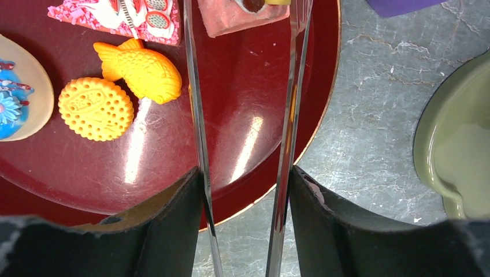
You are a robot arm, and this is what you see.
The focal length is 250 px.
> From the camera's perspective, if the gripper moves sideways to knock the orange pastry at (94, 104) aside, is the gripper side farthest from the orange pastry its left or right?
Right
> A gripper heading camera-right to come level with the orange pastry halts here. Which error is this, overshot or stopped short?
Overshot
